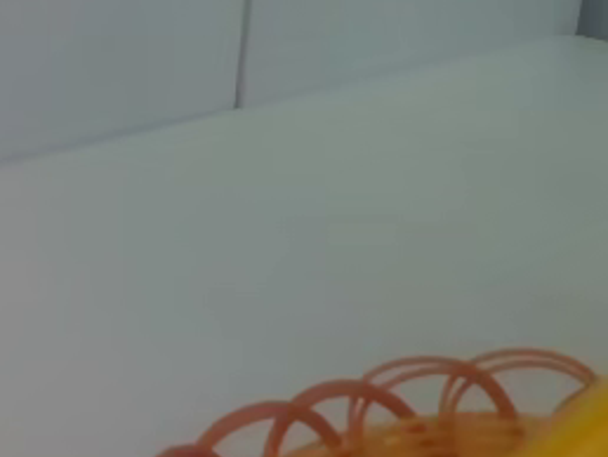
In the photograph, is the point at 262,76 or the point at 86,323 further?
the point at 262,76

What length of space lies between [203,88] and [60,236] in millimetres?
187

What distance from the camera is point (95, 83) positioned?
660 millimetres

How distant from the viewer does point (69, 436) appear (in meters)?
0.417

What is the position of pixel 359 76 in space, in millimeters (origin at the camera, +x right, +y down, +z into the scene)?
(33, -89, 839)

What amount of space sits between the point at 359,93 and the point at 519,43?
0.721 ft

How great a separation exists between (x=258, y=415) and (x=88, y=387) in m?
0.132

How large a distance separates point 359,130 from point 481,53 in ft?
0.780

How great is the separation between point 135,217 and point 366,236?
0.096 m

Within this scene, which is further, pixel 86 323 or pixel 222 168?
pixel 222 168

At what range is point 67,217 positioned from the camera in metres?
0.577

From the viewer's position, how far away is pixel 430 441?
352 millimetres

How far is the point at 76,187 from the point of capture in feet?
2.005

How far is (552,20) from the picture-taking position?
1026 millimetres

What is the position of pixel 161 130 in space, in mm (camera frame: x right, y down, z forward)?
(-70, -48, 702)

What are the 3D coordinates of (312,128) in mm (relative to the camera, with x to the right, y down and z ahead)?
(4, -52, 737)

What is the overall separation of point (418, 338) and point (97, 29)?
0.232 meters

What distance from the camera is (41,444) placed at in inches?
16.18

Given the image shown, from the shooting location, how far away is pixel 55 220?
22.57 inches

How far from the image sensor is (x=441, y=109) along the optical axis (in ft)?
2.635
